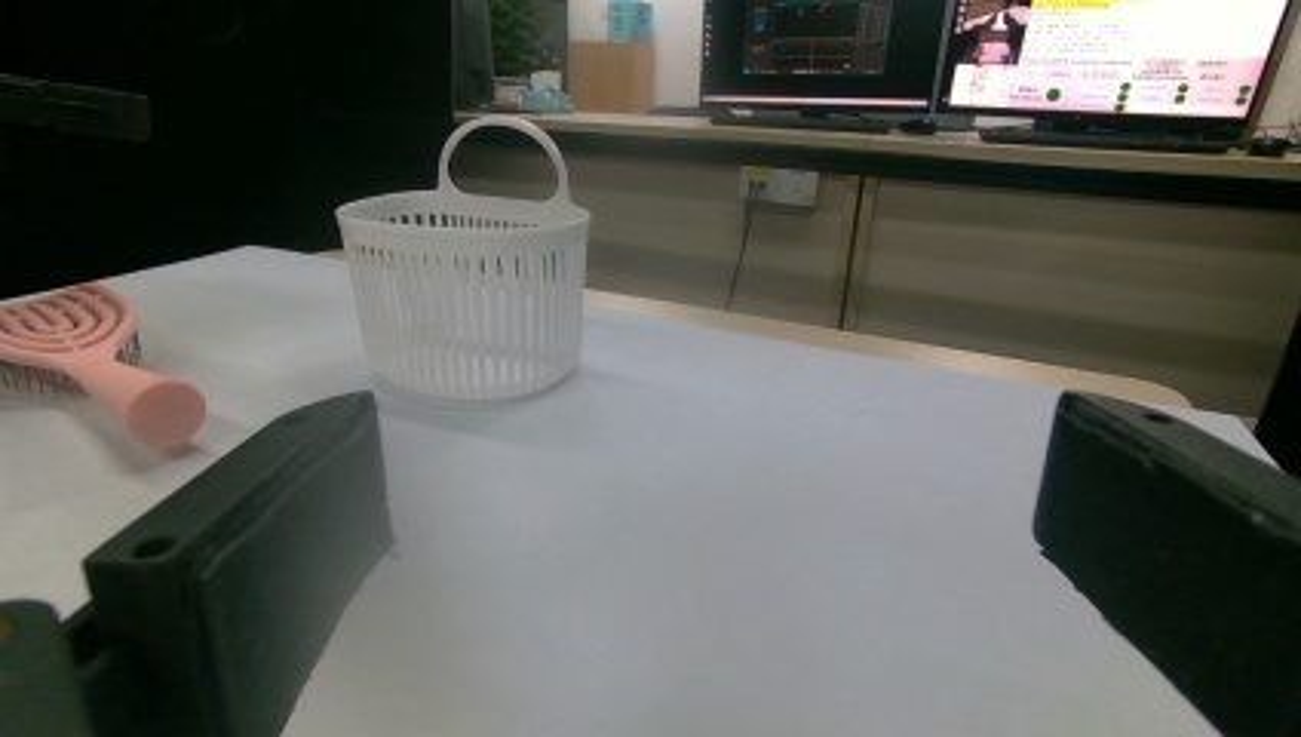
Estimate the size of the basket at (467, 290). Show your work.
Physical size ~ 12.7 cm
Edges: (354, 291), (585, 238)
Apparent size = sqrt((585 - 354)**2 + (291 - 238)**2) = 237 px
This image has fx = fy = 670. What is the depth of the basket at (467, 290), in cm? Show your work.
Depth = focal length * physical size / apparent size = 670 * 12.7 / 237 = 35.9 cm
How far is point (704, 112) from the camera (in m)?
1.860
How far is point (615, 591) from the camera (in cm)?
23.0
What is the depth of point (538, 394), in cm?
37.0
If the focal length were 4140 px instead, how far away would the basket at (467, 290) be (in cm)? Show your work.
Depth = focal length * physical size / apparent size = 4140 * 12.7 / 237 = 221.8 cm
